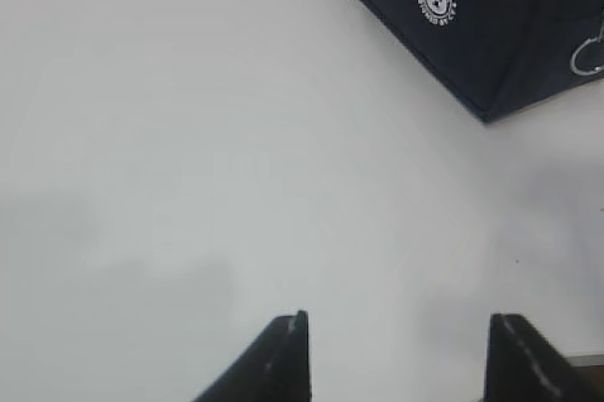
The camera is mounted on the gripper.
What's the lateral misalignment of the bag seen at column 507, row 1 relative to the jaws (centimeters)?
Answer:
Roughly 6.4cm to the right.
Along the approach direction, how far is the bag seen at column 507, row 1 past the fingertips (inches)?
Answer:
10.6in ahead.
